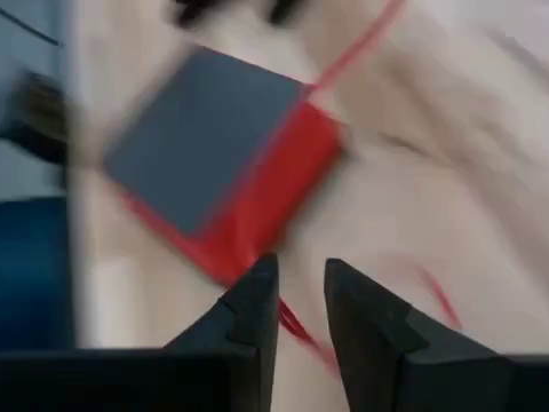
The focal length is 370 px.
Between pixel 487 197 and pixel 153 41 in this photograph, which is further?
pixel 153 41

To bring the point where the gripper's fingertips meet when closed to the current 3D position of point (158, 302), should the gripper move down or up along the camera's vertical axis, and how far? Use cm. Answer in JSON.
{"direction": "down", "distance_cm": 3.8}

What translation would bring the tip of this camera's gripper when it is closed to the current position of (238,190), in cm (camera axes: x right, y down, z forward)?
(-2.6, -2.6, 6.1)

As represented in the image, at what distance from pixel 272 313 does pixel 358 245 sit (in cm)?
12.2

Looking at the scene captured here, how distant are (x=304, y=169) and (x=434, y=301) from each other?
89 millimetres

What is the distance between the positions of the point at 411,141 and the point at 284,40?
0.416 ft

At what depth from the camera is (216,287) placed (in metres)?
0.209

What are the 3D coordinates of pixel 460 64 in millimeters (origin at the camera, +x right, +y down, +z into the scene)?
(108, -82, 216)

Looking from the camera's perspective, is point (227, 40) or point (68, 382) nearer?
point (68, 382)

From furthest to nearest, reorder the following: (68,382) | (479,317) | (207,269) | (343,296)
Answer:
1. (207,269)
2. (479,317)
3. (343,296)
4. (68,382)

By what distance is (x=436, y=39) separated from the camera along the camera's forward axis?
228 millimetres

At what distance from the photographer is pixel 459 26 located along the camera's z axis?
0.227 meters

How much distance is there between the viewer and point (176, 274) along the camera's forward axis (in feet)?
0.722

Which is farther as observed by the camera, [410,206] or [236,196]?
[410,206]

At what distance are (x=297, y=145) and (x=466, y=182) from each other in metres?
0.087

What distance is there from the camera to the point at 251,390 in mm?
50

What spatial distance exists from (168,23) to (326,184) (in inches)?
8.85

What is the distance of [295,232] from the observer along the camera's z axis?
0.206 m

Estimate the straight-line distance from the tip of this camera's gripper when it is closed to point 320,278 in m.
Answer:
0.085

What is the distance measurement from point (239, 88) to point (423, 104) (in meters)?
0.106

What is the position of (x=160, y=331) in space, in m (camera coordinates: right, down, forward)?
(-0.065, 0.071, 0.208)

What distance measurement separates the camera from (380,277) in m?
0.182

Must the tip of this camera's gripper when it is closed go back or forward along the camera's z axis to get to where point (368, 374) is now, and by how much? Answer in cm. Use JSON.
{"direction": "back", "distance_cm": 3.6}

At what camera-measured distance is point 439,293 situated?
0.171m

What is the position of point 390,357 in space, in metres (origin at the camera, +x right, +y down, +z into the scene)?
(0.020, 0.026, 0.064)

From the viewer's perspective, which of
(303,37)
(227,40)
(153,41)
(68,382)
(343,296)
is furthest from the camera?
(153,41)

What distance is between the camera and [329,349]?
0.574 ft
